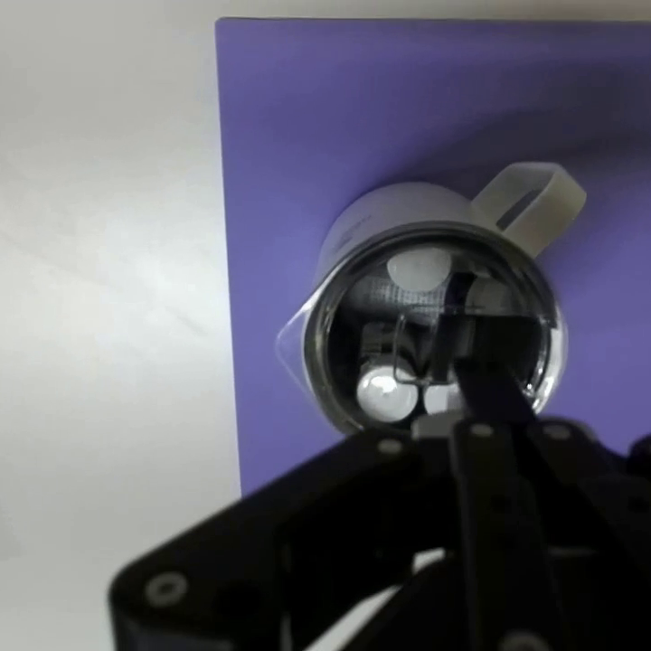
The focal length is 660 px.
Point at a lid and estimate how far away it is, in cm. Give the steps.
Location: (418, 303)
Edges: (276, 351), (555, 301)
Span in the image = sqrt((555 - 276)^2 + (351 - 301)^2) = 283 px
Physical span: about 8.9 cm
Depth = focal length * physical span / span in the image = 660 * 8.9 / 283 = 20.8 cm
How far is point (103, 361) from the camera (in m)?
0.320
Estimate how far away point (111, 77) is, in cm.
27.6
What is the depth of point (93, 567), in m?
0.362
